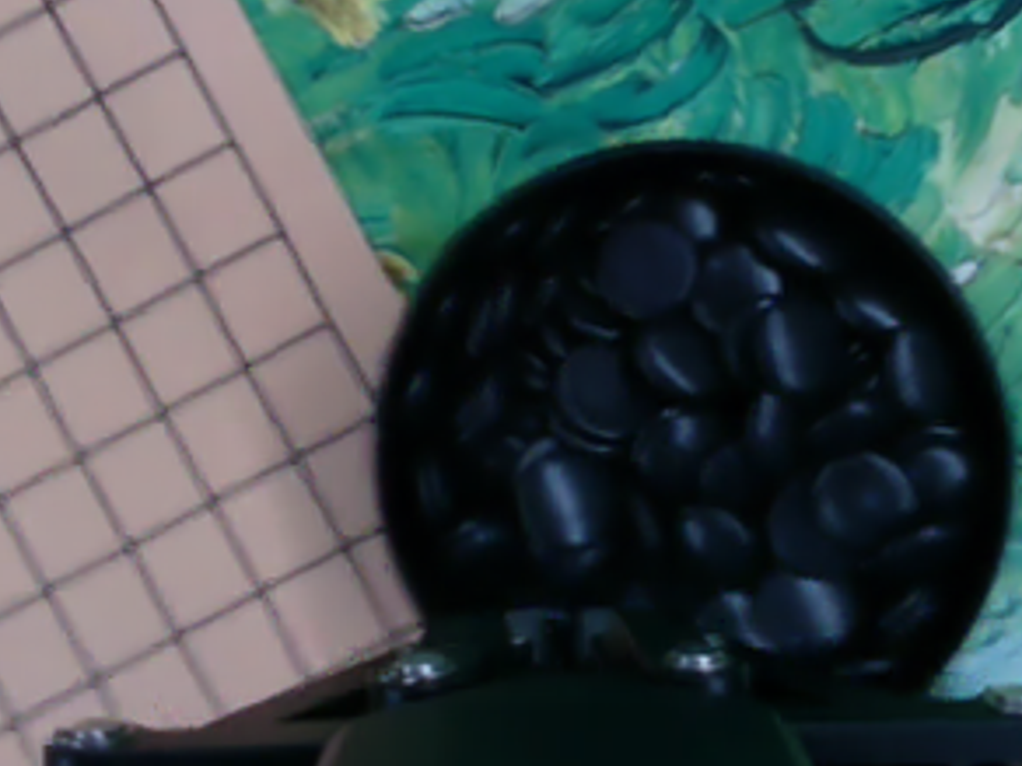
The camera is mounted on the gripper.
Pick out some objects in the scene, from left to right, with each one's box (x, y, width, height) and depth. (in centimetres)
- black bowl: [378, 143, 637, 546]; 32.6 cm
- black go stone: [514, 441, 106, 122]; 33.1 cm
- black go stone: [556, 343, 98, 101]; 32.9 cm
- black go stone: [598, 220, 98, 102]; 32.9 cm
- black go stone: [634, 318, 90, 81]; 32.6 cm
- black go stone: [634, 409, 87, 91]; 32.7 cm
- black go stone: [676, 507, 84, 81]; 32.8 cm
- black go stone: [690, 245, 94, 87]; 32.7 cm
- black go stone: [700, 444, 70, 70]; 32.5 cm
- black go stone: [742, 395, 60, 81]; 32.0 cm
- black go stone: [749, 297, 98, 102]; 32.0 cm
- black go stone: [752, 574, 106, 84]; 32.7 cm
- black go stone: [756, 210, 88, 63]; 32.4 cm
- black go stone: [766, 476, 88, 101]; 32.4 cm
- black go stone: [802, 399, 90, 63]; 31.9 cm
- black go stone: [812, 451, 105, 98]; 32.0 cm
- black go stone: [833, 280, 77, 56]; 32.0 cm
- black go stone: [868, 525, 94, 59]; 31.8 cm
- black go stone: [886, 329, 66, 91]; 31.8 cm
- black go stone: [896, 430, 77, 81]; 31.8 cm

